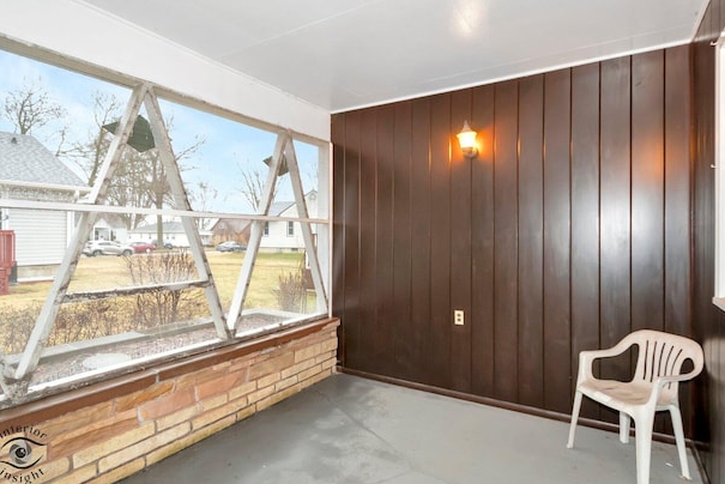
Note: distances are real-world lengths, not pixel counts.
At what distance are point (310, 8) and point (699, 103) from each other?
2.34 meters

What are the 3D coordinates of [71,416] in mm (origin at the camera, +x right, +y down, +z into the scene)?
(-1474, 883, 2040)

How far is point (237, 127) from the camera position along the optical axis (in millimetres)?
3156

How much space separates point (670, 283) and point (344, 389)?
8.36ft

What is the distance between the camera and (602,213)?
111 inches

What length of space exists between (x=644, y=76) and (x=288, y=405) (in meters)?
3.47

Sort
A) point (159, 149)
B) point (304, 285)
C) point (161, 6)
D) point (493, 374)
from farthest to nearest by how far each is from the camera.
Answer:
point (304, 285) > point (493, 374) > point (159, 149) > point (161, 6)

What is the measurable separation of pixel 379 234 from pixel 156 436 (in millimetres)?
2284

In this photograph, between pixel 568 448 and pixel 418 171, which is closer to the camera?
pixel 568 448

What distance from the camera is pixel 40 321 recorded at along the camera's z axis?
206cm

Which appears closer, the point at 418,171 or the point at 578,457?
the point at 578,457

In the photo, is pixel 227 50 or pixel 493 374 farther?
pixel 493 374

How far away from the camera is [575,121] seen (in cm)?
291

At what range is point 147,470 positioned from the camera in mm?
2348

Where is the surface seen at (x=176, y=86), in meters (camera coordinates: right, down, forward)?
(-1.21, -1.01, 2.65)

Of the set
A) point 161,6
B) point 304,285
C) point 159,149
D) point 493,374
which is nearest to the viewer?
point 161,6

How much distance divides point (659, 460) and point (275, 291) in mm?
2883

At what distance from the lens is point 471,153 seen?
10.7 feet

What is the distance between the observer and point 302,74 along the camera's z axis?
123 inches

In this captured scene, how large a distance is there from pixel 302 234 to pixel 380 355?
4.36 ft

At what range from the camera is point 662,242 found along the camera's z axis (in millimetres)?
2663

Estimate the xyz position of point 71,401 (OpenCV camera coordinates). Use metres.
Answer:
(-1.45, 0.80, 2.01)

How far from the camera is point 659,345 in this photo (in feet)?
8.37
